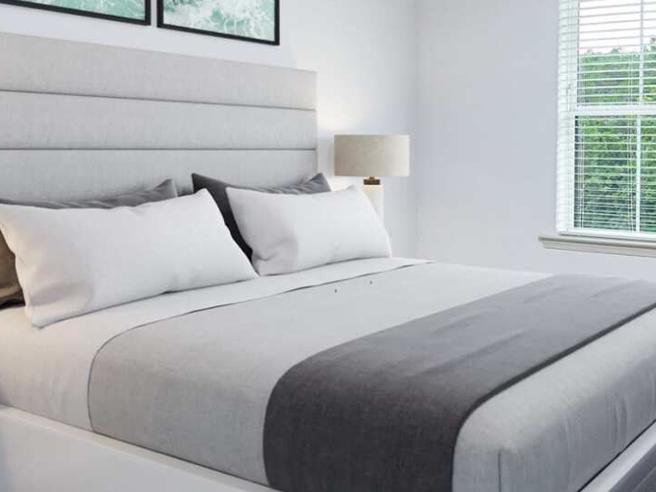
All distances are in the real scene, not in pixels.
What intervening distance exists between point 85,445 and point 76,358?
0.23 meters

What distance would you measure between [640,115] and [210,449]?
3120mm

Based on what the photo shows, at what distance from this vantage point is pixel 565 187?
4509mm

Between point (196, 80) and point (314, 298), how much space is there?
1.41 metres

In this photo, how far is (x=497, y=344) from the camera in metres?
2.07

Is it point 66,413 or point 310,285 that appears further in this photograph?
point 310,285

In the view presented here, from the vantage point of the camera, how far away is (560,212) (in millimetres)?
4519

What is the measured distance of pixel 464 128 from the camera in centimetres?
489

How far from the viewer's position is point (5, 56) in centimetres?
307

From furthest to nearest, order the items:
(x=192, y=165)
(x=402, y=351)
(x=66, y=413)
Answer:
1. (x=192, y=165)
2. (x=66, y=413)
3. (x=402, y=351)

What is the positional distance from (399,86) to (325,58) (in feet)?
2.26

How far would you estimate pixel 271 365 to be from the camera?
6.64ft

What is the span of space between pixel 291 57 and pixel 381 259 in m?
1.26

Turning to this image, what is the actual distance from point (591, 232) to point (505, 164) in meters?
0.66

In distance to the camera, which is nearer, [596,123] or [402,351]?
[402,351]

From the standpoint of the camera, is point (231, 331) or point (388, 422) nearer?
point (388, 422)

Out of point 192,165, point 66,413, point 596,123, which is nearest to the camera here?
point 66,413

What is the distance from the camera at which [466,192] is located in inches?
193

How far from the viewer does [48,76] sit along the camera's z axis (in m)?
3.20

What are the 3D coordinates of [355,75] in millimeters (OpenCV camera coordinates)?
(172, -976, 4633)

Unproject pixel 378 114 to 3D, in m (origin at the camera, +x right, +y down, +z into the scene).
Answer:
(0.31, -0.78, 4.82)

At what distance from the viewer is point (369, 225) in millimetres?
3704

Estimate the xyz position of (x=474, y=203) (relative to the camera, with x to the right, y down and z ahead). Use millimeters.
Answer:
(899, -261, 4879)
